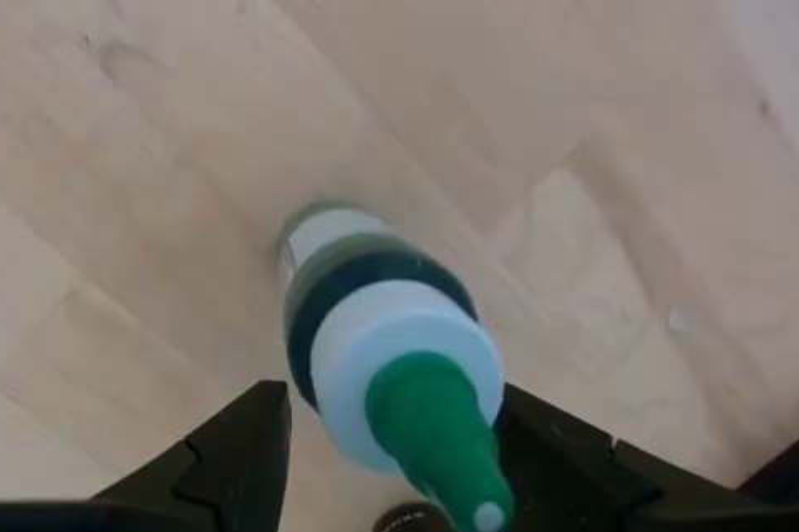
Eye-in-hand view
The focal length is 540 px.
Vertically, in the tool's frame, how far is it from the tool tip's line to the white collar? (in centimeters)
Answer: up by 1.9cm
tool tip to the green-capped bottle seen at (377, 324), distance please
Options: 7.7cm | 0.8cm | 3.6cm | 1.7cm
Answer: 3.6cm
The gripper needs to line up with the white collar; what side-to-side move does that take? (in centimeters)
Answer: left by 0.4cm
